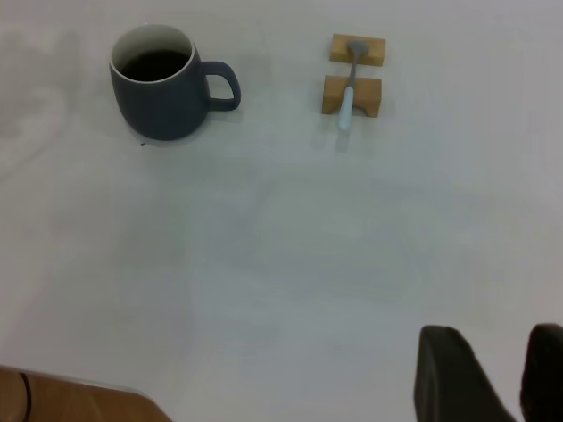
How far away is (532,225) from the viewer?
0.517m

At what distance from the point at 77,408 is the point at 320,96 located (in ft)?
1.264

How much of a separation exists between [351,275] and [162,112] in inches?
9.43

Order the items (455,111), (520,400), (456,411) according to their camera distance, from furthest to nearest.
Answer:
(455,111) > (520,400) > (456,411)

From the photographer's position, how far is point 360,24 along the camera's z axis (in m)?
0.654

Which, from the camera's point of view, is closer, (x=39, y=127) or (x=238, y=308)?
(x=238, y=308)

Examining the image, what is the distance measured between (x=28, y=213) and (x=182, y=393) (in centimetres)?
23.2

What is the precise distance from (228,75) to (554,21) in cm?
41.1

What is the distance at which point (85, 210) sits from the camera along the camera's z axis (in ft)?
1.710

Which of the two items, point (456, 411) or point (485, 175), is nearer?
point (456, 411)

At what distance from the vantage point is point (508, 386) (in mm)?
441

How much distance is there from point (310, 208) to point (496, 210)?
178 mm

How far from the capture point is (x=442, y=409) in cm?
8.6

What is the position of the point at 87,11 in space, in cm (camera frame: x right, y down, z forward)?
(-23.3, -24.1, 66.0)

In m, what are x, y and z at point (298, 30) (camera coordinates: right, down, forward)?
(0.020, -0.214, 0.648)

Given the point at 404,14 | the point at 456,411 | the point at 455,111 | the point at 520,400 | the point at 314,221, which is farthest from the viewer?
the point at 404,14

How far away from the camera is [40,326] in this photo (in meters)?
0.463

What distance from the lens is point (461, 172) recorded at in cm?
54.7

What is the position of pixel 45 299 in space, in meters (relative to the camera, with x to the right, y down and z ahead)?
(-0.205, 0.077, 0.475)

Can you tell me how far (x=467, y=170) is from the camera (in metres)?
0.548

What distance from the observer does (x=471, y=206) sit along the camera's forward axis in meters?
0.527
